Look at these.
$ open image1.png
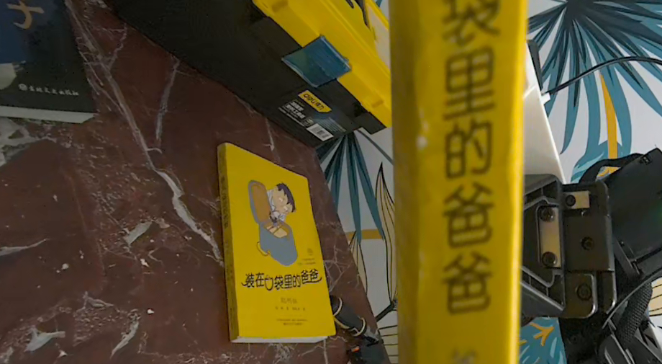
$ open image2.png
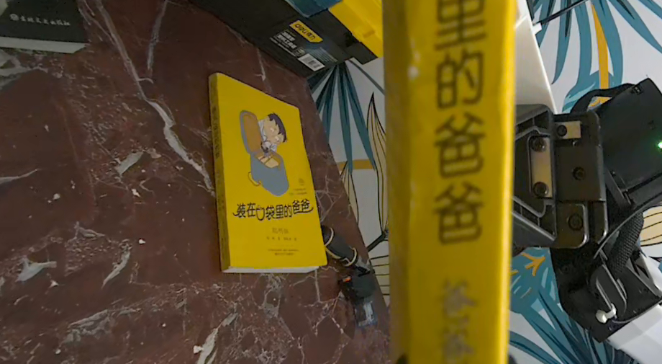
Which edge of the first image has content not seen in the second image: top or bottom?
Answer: top
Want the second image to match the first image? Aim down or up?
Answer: up
